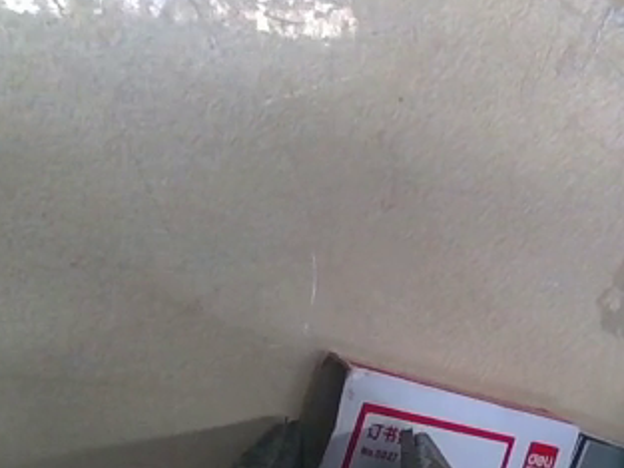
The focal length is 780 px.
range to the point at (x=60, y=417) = 129 millimeters
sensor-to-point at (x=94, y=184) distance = 127 millimeters
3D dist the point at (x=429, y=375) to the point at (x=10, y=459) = 83 millimeters
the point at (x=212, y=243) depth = 137 millimeters
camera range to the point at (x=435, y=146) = 156 millimeters
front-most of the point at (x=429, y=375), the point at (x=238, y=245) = the point at (x=238, y=245)
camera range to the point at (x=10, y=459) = 126 millimeters
